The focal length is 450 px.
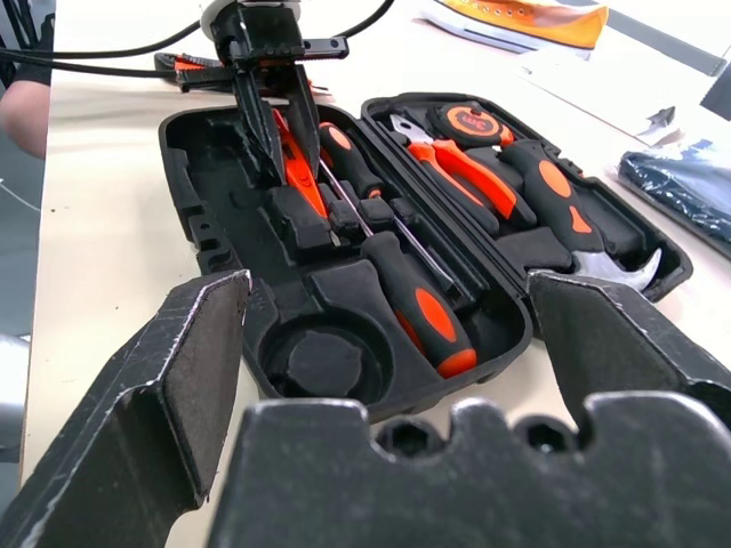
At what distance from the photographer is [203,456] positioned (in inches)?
2.67

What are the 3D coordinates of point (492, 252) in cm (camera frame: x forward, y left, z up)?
(25.4, -7.5, 1.1)

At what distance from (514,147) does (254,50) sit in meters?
0.197

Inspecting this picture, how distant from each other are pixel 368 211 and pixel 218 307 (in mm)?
192

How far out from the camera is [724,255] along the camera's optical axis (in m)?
0.355

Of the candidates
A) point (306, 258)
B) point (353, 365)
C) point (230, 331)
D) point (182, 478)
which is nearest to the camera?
point (182, 478)

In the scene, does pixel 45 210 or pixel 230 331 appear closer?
pixel 230 331

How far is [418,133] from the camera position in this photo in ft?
1.138

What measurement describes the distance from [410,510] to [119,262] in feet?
0.763

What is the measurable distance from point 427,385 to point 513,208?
0.499ft

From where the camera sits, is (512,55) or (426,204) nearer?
(426,204)

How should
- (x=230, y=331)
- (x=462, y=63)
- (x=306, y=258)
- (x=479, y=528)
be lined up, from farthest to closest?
(x=462, y=63) → (x=306, y=258) → (x=230, y=331) → (x=479, y=528)

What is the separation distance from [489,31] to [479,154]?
0.380 meters

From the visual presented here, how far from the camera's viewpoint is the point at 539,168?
318 millimetres

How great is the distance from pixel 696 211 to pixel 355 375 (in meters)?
0.327

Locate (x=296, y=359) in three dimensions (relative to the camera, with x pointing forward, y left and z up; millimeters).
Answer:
(195, 27, -38)

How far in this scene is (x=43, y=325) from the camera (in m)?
0.197

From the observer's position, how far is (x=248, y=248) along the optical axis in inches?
9.70

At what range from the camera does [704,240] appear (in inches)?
14.33

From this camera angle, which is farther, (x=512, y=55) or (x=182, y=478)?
(x=512, y=55)

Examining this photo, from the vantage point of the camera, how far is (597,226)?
29.7cm

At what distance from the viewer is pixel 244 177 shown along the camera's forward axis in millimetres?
289

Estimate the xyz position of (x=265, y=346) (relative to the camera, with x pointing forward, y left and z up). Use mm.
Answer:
(194, 41, -32)
